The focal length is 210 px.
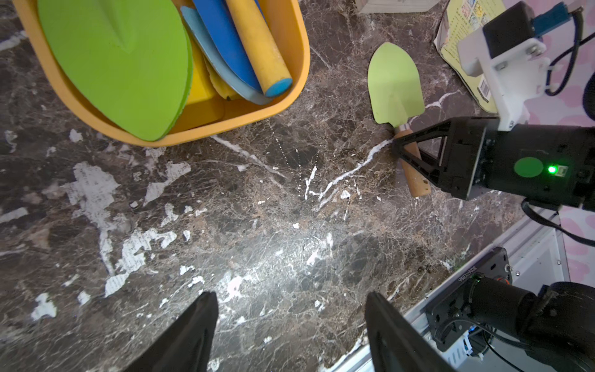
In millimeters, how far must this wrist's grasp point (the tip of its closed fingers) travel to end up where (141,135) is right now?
123

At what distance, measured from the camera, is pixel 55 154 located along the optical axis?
0.158 metres

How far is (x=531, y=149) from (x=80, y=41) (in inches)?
12.58

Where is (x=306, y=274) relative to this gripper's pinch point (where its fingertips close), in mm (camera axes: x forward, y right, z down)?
(141, 17, 44)

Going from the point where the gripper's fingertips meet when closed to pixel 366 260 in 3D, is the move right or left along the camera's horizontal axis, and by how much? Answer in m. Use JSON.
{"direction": "right", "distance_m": 0.096}

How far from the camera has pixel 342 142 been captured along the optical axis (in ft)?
0.830

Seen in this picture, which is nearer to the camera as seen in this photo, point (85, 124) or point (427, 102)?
point (85, 124)

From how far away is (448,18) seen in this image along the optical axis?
1.036 ft

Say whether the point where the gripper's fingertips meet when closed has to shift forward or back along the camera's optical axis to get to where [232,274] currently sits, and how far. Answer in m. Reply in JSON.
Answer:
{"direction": "forward", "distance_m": 0.112}

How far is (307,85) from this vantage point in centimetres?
23.6

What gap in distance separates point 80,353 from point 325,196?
9.81 inches

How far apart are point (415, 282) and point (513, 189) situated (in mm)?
177

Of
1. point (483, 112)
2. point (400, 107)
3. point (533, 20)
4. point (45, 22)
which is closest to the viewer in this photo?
point (45, 22)

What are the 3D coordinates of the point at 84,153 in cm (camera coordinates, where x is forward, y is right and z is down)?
(16.4, -16.4, -2.3)

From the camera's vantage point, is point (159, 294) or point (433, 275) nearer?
point (159, 294)

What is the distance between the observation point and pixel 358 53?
26.1 cm

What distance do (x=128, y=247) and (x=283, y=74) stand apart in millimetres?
184

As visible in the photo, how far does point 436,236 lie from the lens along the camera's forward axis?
0.316 m

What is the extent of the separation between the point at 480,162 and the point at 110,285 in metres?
0.328

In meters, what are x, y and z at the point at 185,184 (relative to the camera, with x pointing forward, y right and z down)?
(0.191, -0.097, -0.001)

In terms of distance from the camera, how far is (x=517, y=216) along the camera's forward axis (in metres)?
0.399

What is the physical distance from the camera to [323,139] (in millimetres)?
243

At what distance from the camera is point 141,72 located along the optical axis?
0.134 meters

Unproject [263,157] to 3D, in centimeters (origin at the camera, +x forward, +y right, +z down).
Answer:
(21.7, -2.9, -2.7)

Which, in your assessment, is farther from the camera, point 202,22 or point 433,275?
point 433,275

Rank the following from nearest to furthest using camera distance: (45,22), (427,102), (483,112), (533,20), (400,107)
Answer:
(45,22) → (533,20) → (400,107) → (427,102) → (483,112)

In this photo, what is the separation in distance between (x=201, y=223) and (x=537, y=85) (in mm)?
305
